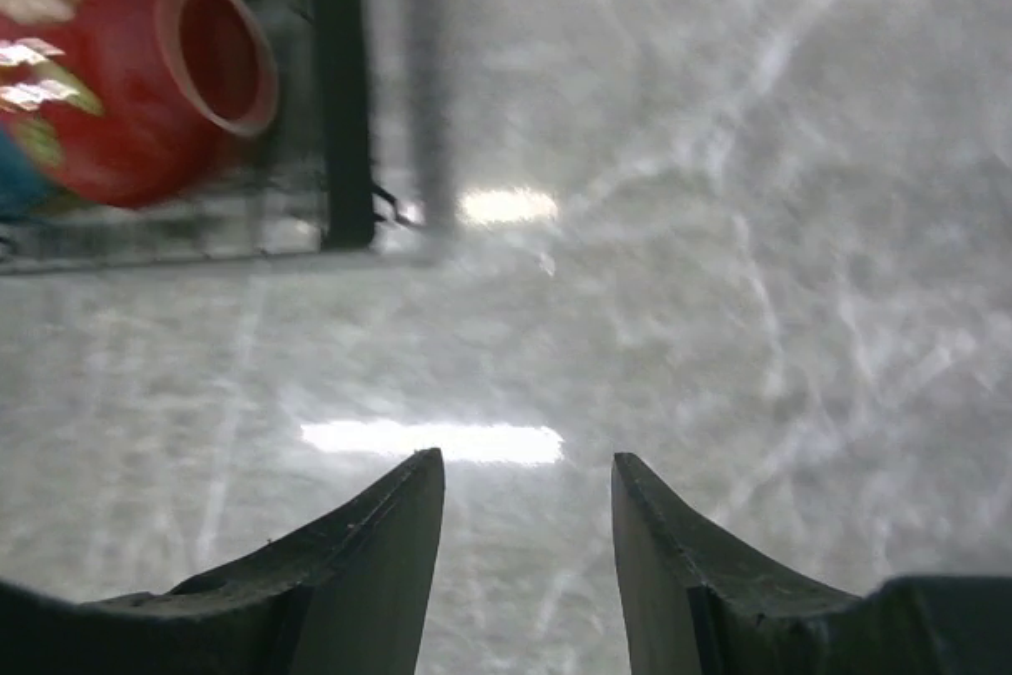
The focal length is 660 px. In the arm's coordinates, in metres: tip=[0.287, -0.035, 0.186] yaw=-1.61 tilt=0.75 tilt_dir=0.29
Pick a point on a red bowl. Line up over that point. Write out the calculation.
Red bowl: pixel (131, 99)
Spot straight below the gripper: (645, 360)
Offset right in the picture ≈ -0.179 m
Offset up in the picture ≈ 0.107 m
Picture right, in the arm's axes = (cos(yaw), sin(yaw)) = (cos(-1.61), sin(-1.61)) = (-0.039, -0.999)
Picture up, in the arm's axes = (-sin(yaw), cos(yaw)) = (0.999, -0.039)
Move = offset right · picture right + offset up · picture up = -0.179 · (-0.039, -0.999) + 0.107 · (0.999, -0.039) = (0.114, 0.175) m
Target = tip + move = (0.287, -0.035) + (0.114, 0.175) = (0.401, 0.140) m
Distance to move = √(0.114² + 0.175²) = 0.209 m
Lined up before the move (within 0.02 m)? 0.209 ≥ 0.02, so no
